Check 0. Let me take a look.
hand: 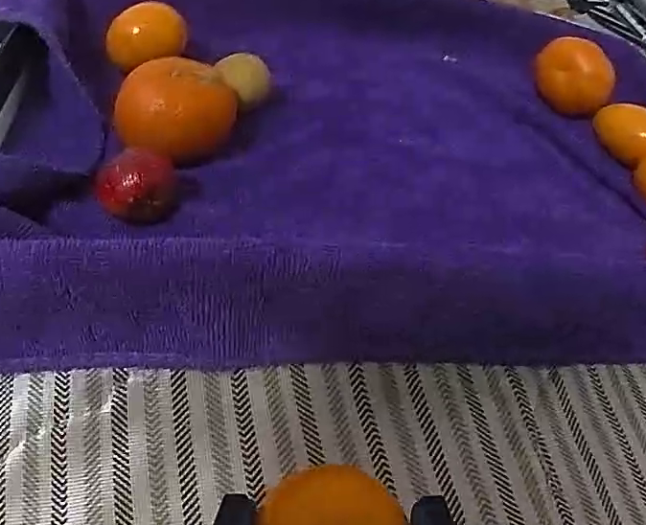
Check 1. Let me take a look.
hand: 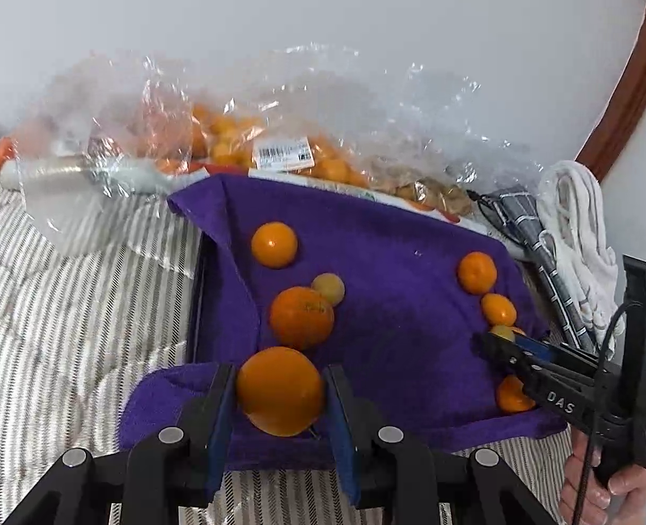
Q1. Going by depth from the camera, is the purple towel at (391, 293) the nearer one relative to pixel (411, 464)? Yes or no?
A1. No.

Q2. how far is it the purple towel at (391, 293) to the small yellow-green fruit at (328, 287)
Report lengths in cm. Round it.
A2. 7

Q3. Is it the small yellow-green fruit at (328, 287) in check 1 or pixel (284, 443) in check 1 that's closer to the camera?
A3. pixel (284, 443) in check 1

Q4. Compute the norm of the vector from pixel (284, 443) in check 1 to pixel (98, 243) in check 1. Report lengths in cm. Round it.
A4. 20

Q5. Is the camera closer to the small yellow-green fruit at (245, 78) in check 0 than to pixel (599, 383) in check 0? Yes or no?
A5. No.

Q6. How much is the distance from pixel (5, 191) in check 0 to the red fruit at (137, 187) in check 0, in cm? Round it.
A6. 4

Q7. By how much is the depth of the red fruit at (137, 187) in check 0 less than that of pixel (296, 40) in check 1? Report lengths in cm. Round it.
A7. 14

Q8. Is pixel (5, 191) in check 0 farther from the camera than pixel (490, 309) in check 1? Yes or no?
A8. No.

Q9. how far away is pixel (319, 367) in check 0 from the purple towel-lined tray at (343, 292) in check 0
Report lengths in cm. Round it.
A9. 3

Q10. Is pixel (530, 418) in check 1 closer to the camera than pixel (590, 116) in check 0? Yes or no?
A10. Yes.

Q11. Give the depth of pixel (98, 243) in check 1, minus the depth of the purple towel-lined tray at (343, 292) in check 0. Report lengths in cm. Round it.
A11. 7

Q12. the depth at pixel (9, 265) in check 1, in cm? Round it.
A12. 16

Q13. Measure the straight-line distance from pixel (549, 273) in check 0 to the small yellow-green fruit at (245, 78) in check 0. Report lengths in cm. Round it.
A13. 13

